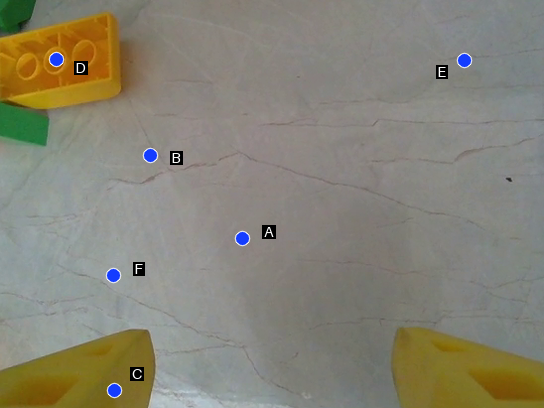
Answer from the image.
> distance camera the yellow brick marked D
approx. 179 mm
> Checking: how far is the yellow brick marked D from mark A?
approx. 121 mm
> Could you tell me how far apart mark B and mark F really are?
approx. 61 mm
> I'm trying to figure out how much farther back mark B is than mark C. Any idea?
approx. 115 mm
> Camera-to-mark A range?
approx. 174 mm
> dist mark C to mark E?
approx. 163 mm
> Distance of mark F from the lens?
approx. 189 mm
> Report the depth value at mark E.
approx. 155 mm
